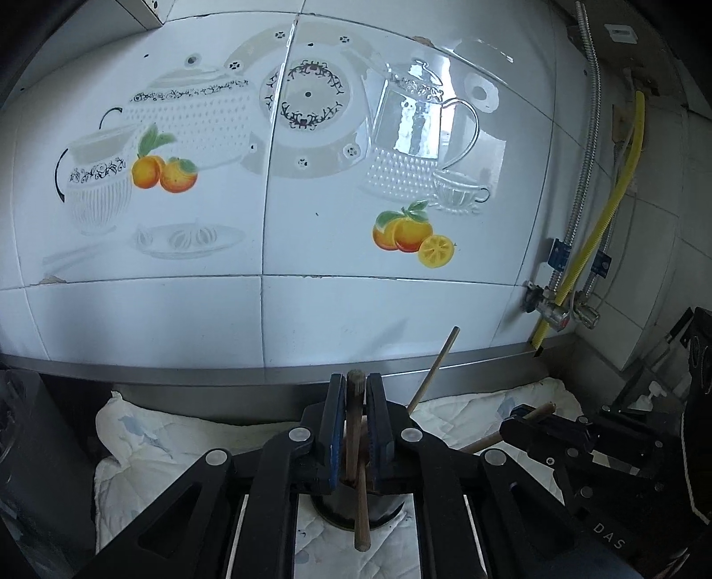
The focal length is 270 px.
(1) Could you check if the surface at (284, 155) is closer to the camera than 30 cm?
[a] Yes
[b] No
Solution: a
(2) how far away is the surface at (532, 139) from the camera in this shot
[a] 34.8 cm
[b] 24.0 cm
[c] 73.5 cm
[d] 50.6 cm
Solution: b
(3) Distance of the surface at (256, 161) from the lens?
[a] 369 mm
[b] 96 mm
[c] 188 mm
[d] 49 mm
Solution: c
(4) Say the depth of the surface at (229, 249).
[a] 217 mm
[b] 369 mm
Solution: a
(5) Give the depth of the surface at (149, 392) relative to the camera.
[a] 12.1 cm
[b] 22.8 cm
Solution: b
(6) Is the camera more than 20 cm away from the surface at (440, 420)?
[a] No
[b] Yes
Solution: b
